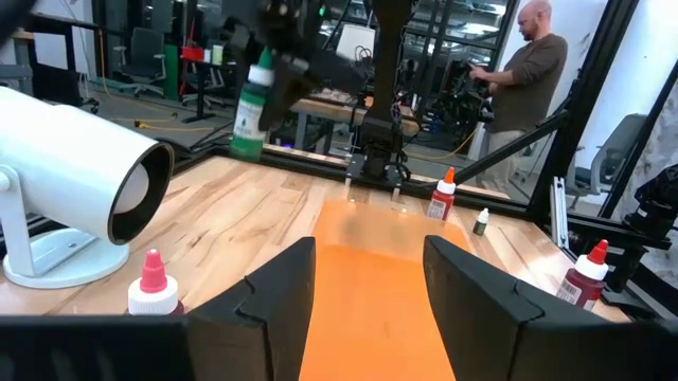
In image coordinates where y increases downward, which object has the bigger y value: the pink-topped bottle at (154,289) or the green bottle at (246,147)?
the pink-topped bottle
Which edge of the image, right or left, is the pink bottle at (583,285) closer to than the gripper is?
right
Mirror the photo across its vertical centre line. From the green bottle at (246,147), which way is the pink bottle at (583,285) now, right or left?
left
If every pixel's x were replaced by width minus x, which side would the pink-topped bottle at (154,289) land on, right or left?
right
From the camera's perspective, if the gripper moves sideways to knock the pink-topped bottle at (154,289) aside, is the gripper side farthest from the pink-topped bottle at (154,289) its right or left?
right
